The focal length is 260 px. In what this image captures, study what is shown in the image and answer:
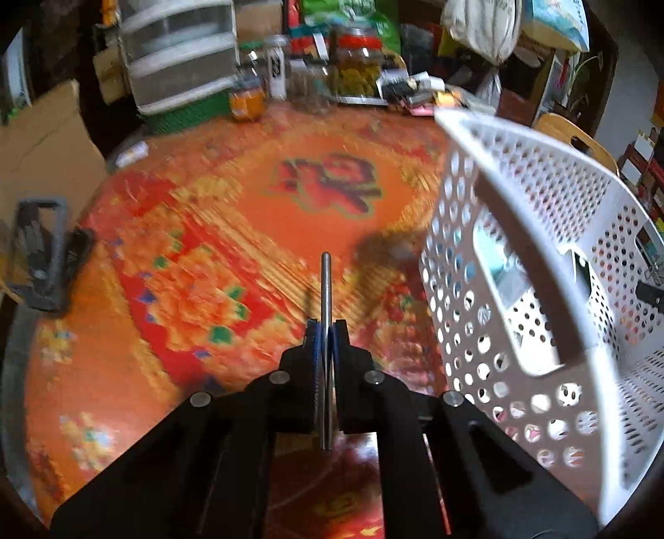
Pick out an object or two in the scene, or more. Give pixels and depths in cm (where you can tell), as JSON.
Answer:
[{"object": "white basket", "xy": [519, 232], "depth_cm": 6.2}, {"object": "thin metal rod", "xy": [326, 290]}]

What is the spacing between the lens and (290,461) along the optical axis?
11.8cm

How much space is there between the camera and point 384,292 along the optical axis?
19.3cm

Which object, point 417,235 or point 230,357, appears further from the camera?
point 417,235

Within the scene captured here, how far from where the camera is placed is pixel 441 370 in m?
0.154

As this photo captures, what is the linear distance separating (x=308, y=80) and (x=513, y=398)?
48.5cm

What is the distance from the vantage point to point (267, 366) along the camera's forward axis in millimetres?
157

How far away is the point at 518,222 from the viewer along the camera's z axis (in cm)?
6.1

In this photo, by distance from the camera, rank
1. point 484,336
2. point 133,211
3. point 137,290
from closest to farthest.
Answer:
point 484,336
point 137,290
point 133,211

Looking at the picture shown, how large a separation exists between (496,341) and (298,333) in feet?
0.417

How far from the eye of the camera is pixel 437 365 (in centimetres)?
15.6

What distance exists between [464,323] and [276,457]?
5.31 inches

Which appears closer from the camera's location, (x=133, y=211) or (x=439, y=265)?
(x=439, y=265)

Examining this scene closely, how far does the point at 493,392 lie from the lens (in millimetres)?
84

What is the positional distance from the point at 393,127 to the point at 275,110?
232 mm

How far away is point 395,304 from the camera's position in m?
0.187

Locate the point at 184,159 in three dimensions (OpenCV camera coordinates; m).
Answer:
(-0.215, -0.156, 0.325)

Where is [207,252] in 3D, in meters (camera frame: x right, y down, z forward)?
(-0.107, -0.008, 0.215)
